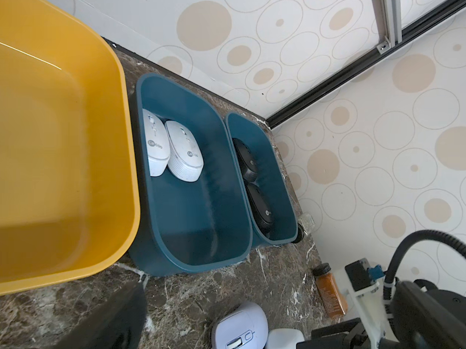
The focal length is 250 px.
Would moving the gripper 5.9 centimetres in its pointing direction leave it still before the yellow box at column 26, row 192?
yes
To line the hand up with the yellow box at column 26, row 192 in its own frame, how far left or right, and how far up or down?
left by 0.209 metres, then down by 0.036 metres
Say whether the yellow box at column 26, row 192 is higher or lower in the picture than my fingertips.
higher
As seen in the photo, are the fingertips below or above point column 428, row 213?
below
